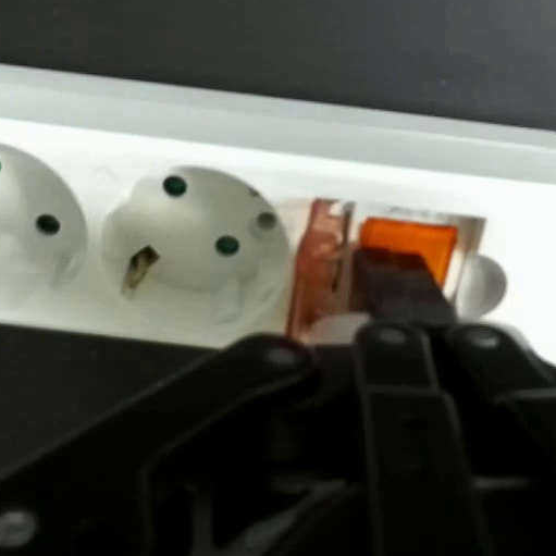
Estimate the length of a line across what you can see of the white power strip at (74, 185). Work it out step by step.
True size ≈ 5.9 cm
Edge pixels: (57, 328), (88, 76)
Size in pixels = √((88 - 57)² + (328 - 76)²) = 254 px
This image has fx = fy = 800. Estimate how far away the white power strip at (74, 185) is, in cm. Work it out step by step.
Depth = focal length · true size / size in pixels = 800 · 5.9 / 254 = 18.6 cm
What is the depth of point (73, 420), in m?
0.233
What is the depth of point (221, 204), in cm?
17.8
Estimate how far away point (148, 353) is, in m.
0.224
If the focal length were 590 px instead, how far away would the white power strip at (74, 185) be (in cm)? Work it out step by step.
Depth = focal length · true size / size in pixels = 590 · 5.9 / 254 = 13.7 cm
